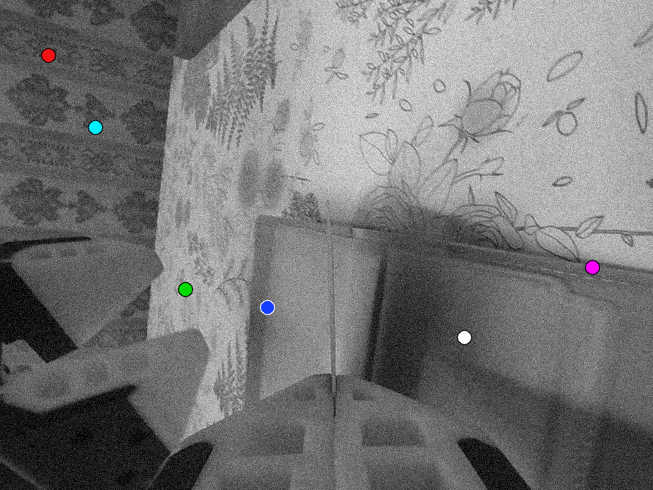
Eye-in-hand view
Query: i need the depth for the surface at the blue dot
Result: approximately 0.222 metres
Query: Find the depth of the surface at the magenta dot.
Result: approximately 0.084 metres
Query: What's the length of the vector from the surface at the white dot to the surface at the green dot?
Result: approximately 0.349 metres
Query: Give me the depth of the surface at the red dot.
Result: approximately 0.537 metres
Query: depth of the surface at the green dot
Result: approximately 0.403 metres
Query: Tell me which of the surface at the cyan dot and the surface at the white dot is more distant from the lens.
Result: the surface at the cyan dot
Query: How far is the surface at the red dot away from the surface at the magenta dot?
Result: approximately 0.684 metres
